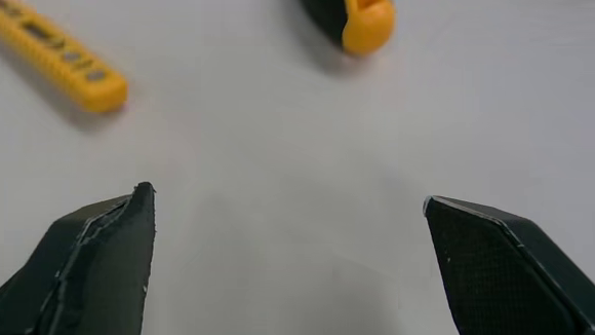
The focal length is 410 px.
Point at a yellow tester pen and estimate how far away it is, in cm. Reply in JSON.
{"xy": [98, 88], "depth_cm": 13.1}
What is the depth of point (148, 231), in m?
0.096
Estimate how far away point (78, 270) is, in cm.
5.9
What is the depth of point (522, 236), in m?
0.067
